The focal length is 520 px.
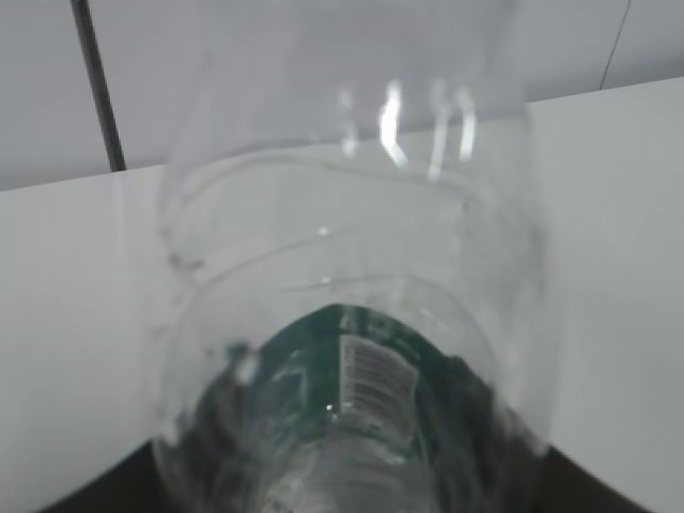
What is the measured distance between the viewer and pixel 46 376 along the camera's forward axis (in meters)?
0.19

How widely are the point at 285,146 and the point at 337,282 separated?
0.416ft

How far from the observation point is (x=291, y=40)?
304 millimetres

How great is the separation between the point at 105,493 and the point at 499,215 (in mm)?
253

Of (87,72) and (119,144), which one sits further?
(119,144)

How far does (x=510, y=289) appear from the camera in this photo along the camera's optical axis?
243 mm

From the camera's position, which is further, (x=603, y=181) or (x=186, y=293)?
(x=603, y=181)

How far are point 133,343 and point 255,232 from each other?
0.08 metres

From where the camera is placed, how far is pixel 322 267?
0.24 m

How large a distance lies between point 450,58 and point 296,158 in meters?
0.13

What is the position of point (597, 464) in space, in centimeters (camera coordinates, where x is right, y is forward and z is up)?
(8.3, 17.2, -7.3)

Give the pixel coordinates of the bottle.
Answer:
[352, 320]

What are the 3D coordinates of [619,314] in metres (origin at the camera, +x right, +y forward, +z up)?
(0.119, 0.227, -0.032)

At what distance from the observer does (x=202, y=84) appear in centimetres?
29.7

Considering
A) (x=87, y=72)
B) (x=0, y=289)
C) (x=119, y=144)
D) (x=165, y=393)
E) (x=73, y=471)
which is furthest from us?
(x=119, y=144)

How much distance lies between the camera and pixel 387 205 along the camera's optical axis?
28.9 cm

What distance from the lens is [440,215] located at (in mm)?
286

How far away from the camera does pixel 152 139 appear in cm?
30.3
